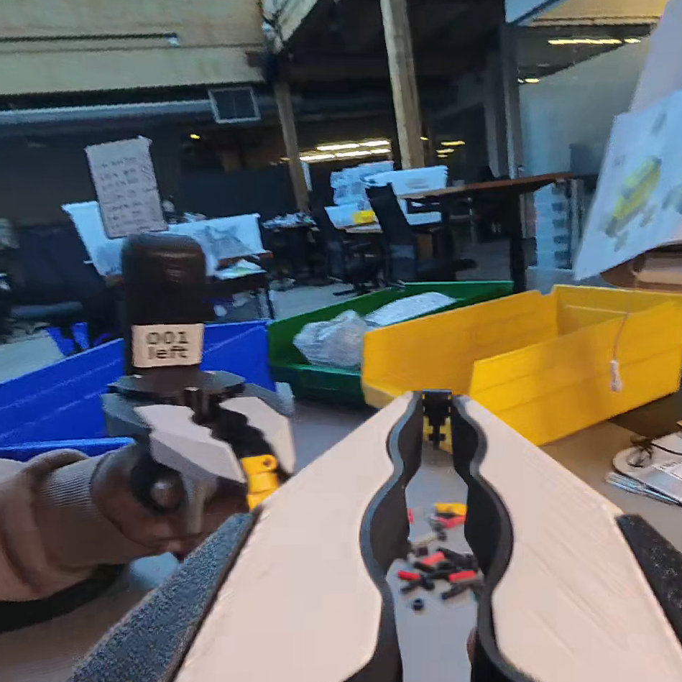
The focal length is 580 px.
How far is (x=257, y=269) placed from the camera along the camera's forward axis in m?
2.908

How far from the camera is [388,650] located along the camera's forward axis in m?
0.067

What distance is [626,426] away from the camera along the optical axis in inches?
20.29

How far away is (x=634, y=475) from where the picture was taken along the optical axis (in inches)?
16.18

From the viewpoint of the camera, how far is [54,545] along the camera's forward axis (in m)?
0.402

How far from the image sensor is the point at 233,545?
8.9cm

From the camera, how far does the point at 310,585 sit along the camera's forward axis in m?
0.078

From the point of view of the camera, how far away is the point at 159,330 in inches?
15.10

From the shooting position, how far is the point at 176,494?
0.314 meters
